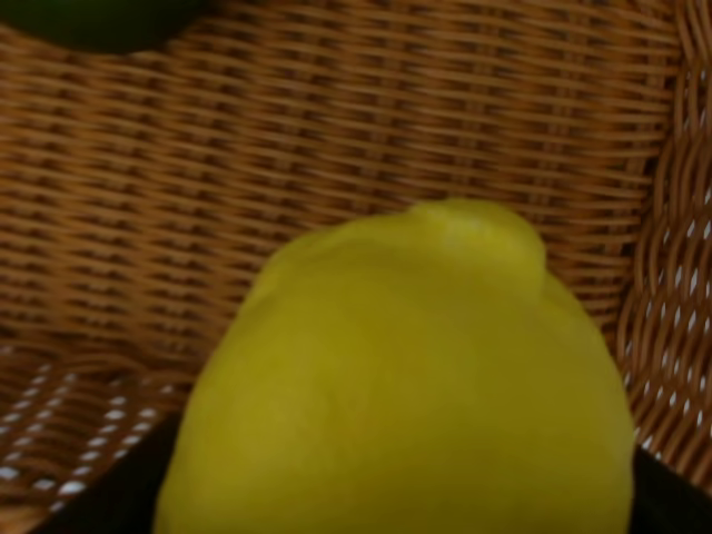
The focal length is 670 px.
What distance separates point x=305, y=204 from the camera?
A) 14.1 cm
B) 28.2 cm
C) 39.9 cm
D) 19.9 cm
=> D) 19.9 cm
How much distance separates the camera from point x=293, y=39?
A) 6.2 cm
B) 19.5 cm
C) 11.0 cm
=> B) 19.5 cm
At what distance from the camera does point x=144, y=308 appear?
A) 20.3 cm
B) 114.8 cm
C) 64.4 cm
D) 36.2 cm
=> A) 20.3 cm
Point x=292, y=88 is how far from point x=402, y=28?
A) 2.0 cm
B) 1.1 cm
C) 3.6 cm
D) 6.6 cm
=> C) 3.6 cm
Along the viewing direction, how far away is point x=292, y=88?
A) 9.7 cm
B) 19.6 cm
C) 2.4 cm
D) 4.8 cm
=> B) 19.6 cm
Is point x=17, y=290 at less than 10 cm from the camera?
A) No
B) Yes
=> A) No
